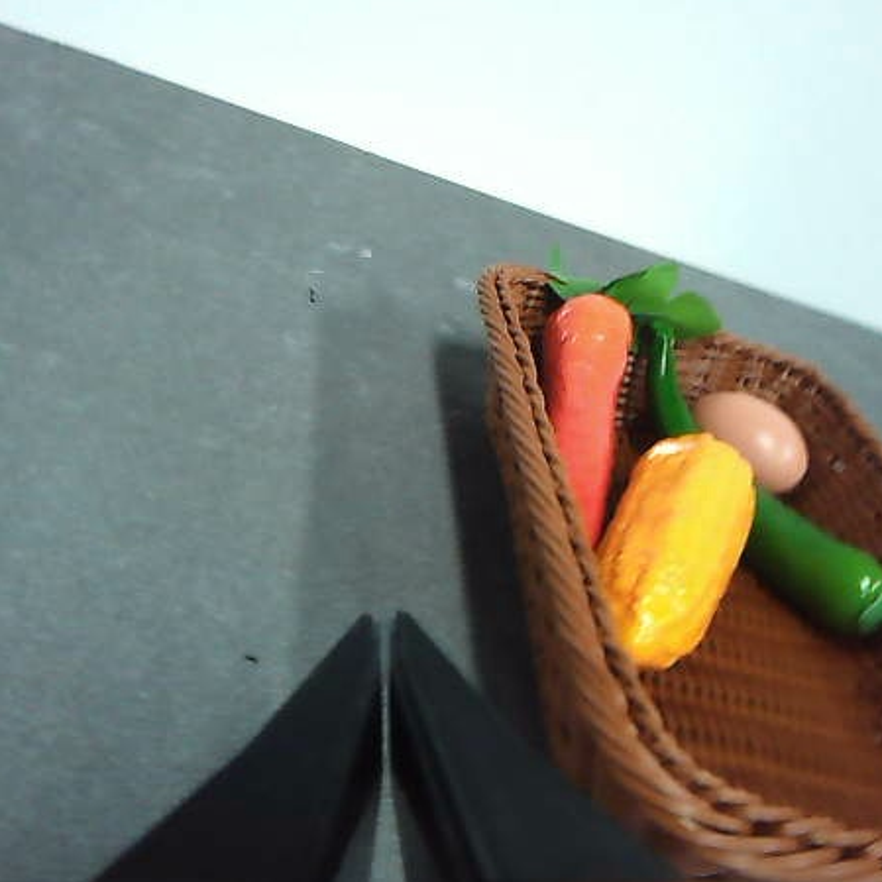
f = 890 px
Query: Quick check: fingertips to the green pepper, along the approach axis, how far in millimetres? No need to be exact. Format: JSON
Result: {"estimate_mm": 208}
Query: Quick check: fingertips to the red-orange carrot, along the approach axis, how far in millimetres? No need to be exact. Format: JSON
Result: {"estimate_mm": 246}
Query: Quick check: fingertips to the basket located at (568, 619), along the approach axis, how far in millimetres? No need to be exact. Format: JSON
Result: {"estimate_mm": 97}
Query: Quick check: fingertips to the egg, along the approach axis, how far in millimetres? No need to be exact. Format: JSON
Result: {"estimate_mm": 281}
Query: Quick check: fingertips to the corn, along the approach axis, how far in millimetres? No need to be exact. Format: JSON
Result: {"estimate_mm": 156}
